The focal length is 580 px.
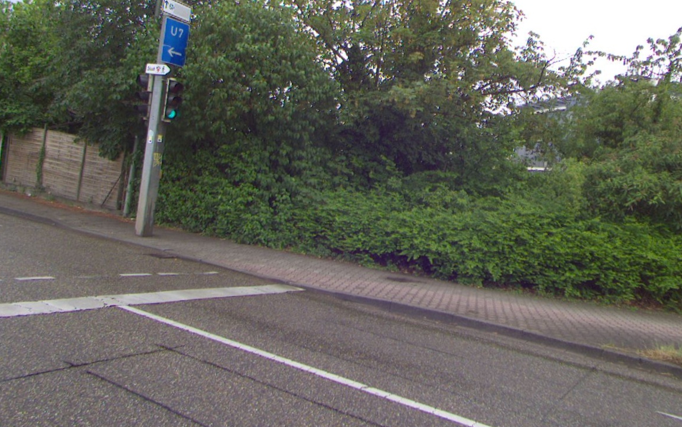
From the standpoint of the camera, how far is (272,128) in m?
13.6

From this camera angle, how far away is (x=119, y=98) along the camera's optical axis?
1351cm

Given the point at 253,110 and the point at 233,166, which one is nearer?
the point at 253,110

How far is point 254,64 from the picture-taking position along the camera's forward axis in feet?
38.4

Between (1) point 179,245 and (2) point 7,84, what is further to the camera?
(2) point 7,84

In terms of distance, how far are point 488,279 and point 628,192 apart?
3315 mm

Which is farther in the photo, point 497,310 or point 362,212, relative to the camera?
point 362,212

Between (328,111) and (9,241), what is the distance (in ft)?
21.7

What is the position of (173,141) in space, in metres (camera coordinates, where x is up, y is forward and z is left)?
(1.61, 13.70, 3.81)

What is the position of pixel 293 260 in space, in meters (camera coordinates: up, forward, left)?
(-0.88, 11.67, 0.91)

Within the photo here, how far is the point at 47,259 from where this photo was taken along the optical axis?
8.99 meters

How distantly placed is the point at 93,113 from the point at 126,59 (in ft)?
6.28

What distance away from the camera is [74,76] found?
1549 cm

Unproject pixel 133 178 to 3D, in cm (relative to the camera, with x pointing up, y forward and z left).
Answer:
(87, 1532, 525)

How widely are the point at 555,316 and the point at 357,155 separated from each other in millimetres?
6552

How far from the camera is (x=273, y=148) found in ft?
42.9

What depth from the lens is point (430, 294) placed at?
9.69 metres

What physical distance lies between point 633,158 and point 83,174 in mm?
14407

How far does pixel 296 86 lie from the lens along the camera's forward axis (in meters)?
13.3

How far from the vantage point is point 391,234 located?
12.2m

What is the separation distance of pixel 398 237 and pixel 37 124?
12.7 meters

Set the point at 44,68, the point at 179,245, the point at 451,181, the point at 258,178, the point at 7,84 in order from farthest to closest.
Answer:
1. the point at 7,84
2. the point at 44,68
3. the point at 451,181
4. the point at 258,178
5. the point at 179,245

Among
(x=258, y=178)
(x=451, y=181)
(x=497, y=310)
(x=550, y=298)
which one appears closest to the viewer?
(x=497, y=310)
